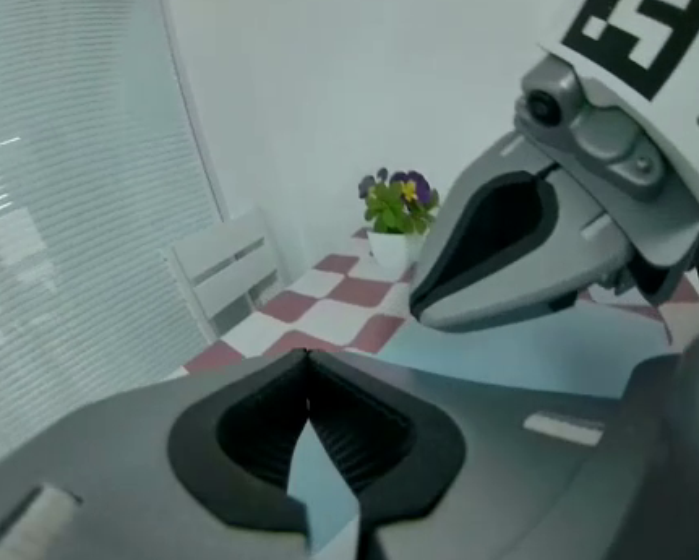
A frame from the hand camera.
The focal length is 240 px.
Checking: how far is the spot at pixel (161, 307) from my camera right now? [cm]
It's about 57.6 cm away.
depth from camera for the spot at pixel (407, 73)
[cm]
It's about 45.8 cm away.
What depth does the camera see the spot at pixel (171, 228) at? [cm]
Roughly 56.5 cm from the viewpoint.
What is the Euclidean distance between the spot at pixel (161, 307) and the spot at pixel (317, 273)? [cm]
The distance is about 49.3 cm.
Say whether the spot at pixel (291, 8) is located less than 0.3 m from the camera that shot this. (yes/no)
no
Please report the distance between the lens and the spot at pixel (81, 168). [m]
I'd estimate 0.326 m.
